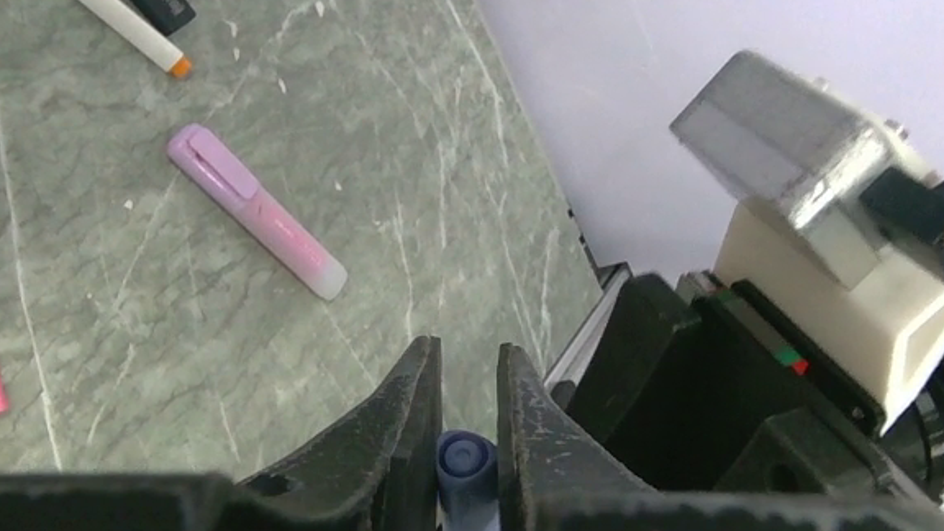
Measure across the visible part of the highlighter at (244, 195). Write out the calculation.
Actual size ≈ 11.7 cm
Endpoints: (177, 133), (342, 286)
Size in the image = √((342 - 177)² + (286 - 133)²) = 225 px
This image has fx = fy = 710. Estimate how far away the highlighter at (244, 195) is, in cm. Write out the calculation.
Distance = focal length · actual size / size in the image = 710 · 11.7 / 225 = 36.9 cm
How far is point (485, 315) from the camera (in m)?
0.53
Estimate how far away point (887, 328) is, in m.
0.14
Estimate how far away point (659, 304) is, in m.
0.18
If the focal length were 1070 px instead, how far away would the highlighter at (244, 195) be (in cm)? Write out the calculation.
Distance = focal length · actual size / size in the image = 1070 · 11.7 / 225 = 55.6 cm
